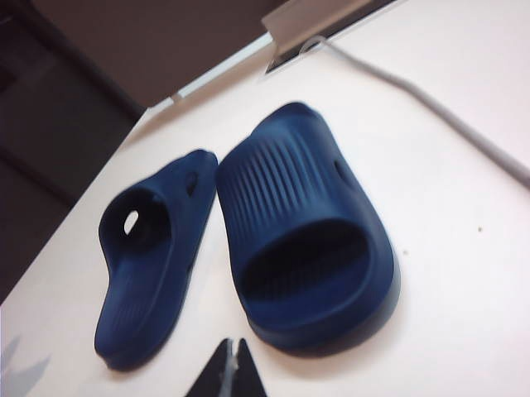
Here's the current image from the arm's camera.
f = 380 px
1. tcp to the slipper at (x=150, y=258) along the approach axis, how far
About 23.3 cm.
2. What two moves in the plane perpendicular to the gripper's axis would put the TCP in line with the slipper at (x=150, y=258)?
Left 11.9 cm, then down 17.5 cm.
